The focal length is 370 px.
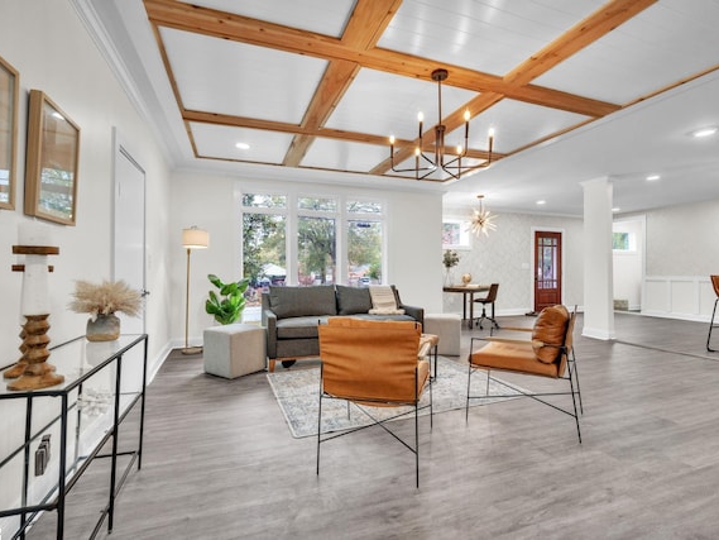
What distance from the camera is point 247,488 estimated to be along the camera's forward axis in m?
1.89

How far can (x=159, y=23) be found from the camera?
7.48 feet

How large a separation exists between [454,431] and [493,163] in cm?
401

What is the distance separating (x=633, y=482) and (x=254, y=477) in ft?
6.58

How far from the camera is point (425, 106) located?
11.2 feet

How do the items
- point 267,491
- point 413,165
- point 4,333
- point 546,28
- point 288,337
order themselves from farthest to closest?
point 413,165 → point 288,337 → point 546,28 → point 267,491 → point 4,333

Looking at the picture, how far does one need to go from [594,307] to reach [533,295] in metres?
3.22

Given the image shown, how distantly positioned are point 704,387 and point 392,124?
3.97 meters

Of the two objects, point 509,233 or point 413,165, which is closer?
point 413,165

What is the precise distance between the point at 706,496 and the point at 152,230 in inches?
191

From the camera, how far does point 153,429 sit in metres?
2.60

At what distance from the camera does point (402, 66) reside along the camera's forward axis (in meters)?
2.69

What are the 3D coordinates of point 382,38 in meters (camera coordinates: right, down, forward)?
(0.15, -1.53, 2.43)

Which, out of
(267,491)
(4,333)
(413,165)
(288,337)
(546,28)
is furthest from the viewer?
(413,165)

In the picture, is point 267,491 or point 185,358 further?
point 185,358

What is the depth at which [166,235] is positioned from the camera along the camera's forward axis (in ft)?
16.5

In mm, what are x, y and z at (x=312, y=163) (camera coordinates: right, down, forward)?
(-671, -1545, 5348)

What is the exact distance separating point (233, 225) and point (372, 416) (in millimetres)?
4006

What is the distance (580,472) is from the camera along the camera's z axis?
1980 mm

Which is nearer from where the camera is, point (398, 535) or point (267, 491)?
point (398, 535)

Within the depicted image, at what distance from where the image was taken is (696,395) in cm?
318

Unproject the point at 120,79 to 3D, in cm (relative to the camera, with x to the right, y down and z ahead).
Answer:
(-179, -143, 280)

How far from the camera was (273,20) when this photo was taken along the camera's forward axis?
90.5 inches
